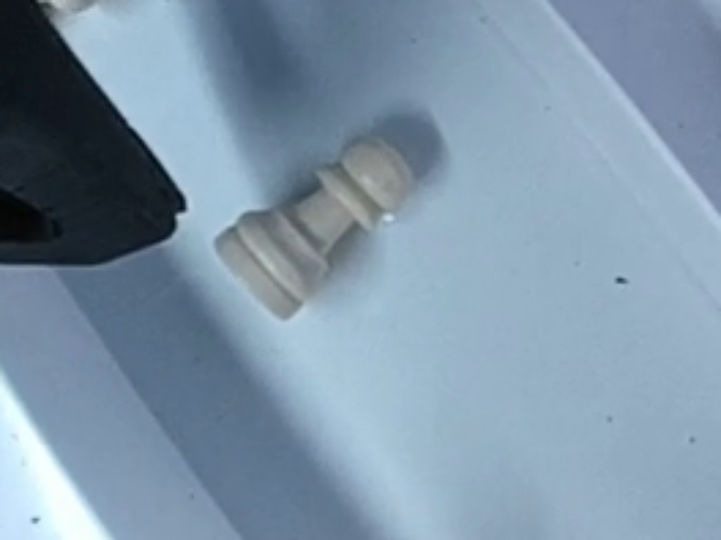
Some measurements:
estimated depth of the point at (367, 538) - 13.6 cm
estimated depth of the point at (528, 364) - 13.2 cm
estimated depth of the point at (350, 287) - 13.7 cm
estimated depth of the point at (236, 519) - 14.0 cm
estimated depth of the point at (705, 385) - 12.7 cm
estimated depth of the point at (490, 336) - 13.3 cm
